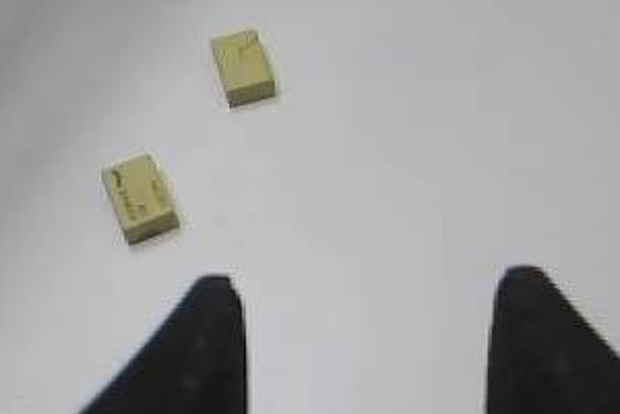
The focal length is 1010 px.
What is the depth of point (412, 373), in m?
0.348
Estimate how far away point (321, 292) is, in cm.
36.8
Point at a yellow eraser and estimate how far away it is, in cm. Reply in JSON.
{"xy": [135, 185], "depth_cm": 39.0}
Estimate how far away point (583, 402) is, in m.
0.089
